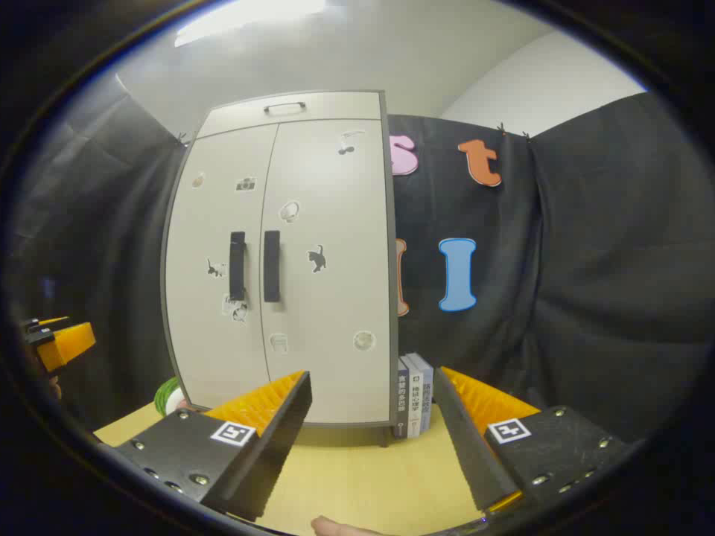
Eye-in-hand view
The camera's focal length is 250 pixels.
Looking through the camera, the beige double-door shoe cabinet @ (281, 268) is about 44.8 centimeters away.
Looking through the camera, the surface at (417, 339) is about 85.9 centimeters away.
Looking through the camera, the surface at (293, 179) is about 46.4 centimeters away.
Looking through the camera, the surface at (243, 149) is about 46.3 centimeters away.
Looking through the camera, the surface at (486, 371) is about 85.9 centimeters away.
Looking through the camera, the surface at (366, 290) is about 45.2 centimeters away.
